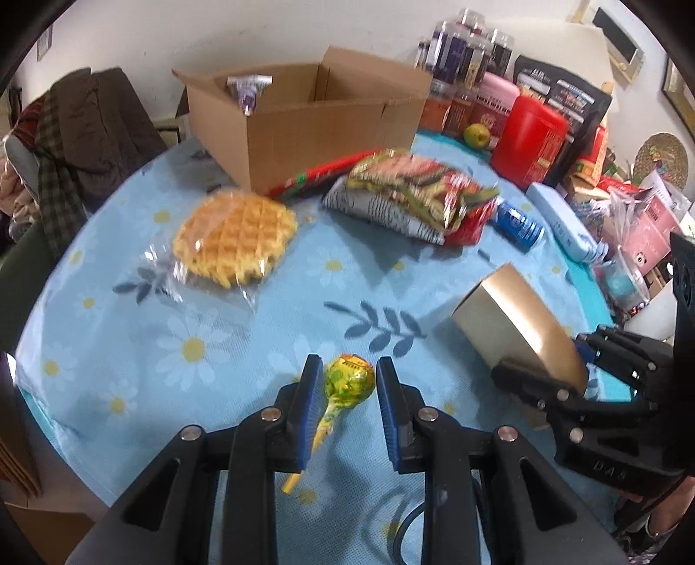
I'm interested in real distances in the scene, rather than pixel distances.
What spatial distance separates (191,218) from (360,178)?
0.422 ft

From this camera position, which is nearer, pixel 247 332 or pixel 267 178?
pixel 247 332

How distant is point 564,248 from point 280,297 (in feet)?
1.185

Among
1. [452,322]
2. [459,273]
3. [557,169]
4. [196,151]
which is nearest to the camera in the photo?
[452,322]

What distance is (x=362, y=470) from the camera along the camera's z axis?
11.5cm

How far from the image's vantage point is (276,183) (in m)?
0.224

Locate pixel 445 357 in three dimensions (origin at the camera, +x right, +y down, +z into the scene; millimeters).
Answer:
(64, 41, 161)

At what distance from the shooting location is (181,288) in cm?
15.8

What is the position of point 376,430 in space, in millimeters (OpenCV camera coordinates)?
(16, 73, 130)

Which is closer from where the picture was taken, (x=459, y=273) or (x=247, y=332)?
(x=247, y=332)

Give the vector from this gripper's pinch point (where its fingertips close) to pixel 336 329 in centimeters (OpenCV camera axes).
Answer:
(-0.6, -1.3, 3.2)

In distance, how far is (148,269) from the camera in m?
0.160

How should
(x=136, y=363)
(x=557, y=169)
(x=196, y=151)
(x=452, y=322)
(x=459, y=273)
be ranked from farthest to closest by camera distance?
1. (x=557, y=169)
2. (x=196, y=151)
3. (x=459, y=273)
4. (x=452, y=322)
5. (x=136, y=363)

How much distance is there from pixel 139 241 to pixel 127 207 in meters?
0.058

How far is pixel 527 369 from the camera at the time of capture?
0.120m

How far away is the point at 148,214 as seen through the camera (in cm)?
18.5

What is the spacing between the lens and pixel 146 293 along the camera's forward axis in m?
0.151

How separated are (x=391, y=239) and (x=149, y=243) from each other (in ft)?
0.664

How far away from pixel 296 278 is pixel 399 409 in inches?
4.79

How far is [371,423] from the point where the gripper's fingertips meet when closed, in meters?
0.038

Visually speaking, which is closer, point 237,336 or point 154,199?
point 237,336

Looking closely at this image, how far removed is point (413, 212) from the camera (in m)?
0.169

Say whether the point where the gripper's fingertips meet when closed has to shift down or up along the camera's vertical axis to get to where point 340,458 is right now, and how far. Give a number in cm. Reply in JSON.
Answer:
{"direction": "down", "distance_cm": 4.9}

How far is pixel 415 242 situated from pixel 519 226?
12.8cm

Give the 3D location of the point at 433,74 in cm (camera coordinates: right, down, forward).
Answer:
(14.3, -36.1, 30.9)

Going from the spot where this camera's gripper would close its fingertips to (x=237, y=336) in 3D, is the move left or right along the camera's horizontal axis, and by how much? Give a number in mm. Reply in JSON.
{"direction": "left", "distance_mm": 65}

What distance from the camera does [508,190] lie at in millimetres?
327
